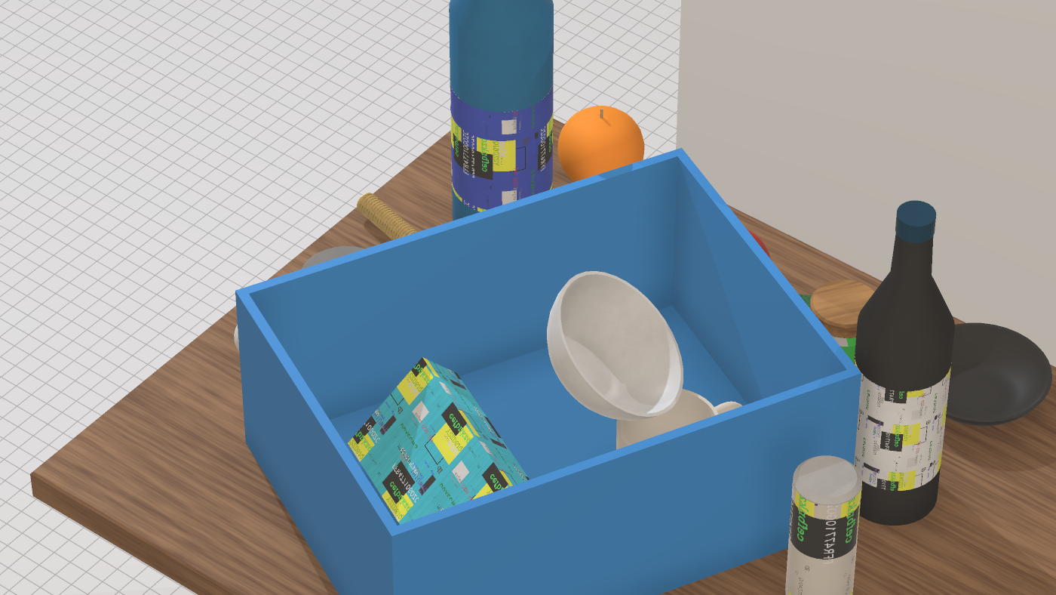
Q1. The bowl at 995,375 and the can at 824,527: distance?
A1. 0.34 m

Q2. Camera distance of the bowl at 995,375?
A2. 3.19 m

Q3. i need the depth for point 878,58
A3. 3.59 m

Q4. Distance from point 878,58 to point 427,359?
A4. 0.65 m

